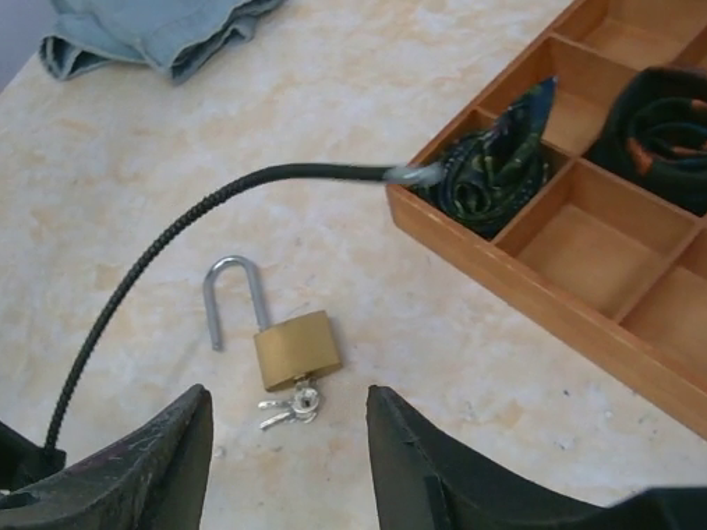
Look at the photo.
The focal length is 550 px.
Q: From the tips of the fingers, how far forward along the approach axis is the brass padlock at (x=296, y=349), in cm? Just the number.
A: 15.3
